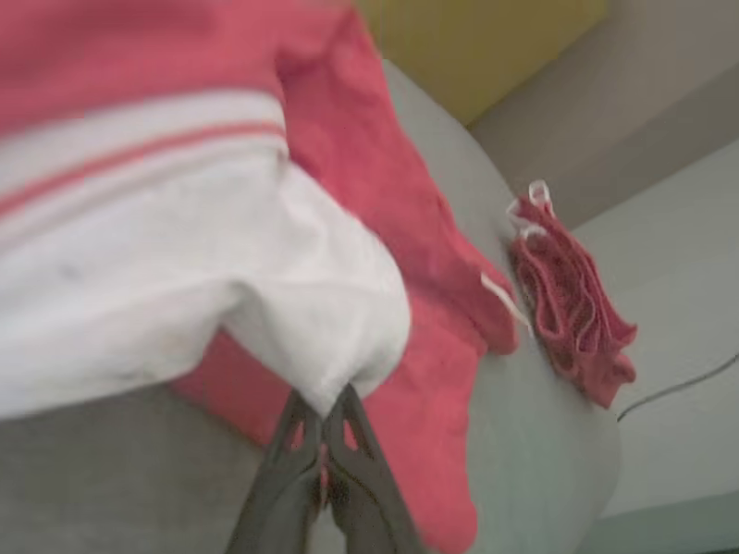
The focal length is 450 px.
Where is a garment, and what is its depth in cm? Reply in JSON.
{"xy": [585, 334], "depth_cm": 33.5}
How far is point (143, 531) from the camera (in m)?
0.10
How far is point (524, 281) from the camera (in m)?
0.37
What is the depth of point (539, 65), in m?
0.67
